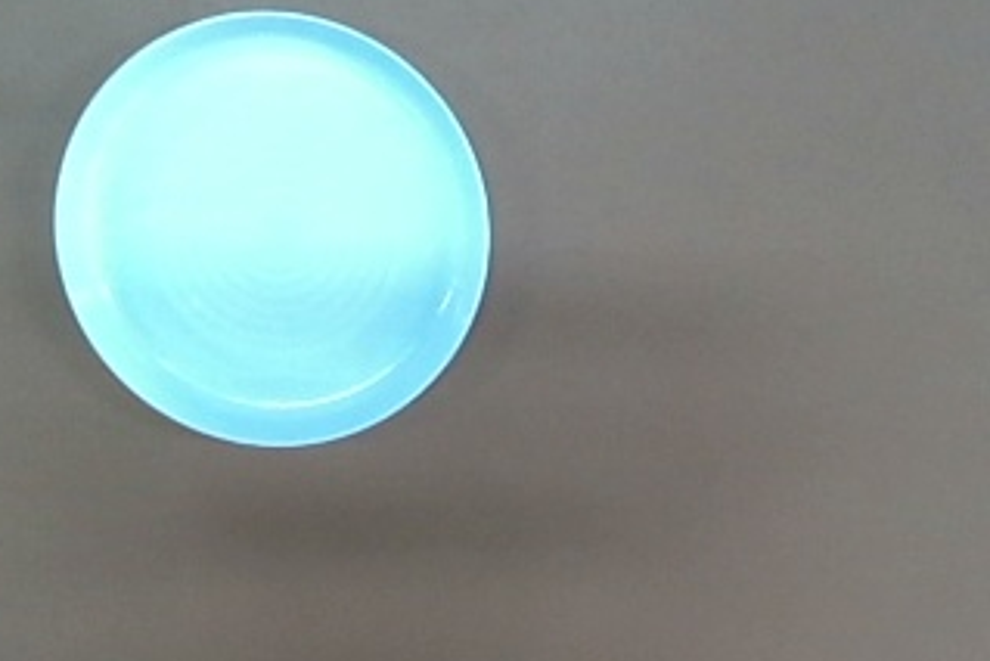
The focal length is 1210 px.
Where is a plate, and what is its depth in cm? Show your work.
Location: (274, 221)
Endpoints: (273, 13), (273, 445)
Size in the image = 445 - 13 = 432 px
Real size: about 18.5 cm
Depth = focal length * real size / size in the image = 1210 * 18.5 / 432 = 51.8 cm
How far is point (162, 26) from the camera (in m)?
0.502
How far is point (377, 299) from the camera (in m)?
0.544
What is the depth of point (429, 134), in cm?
52.0
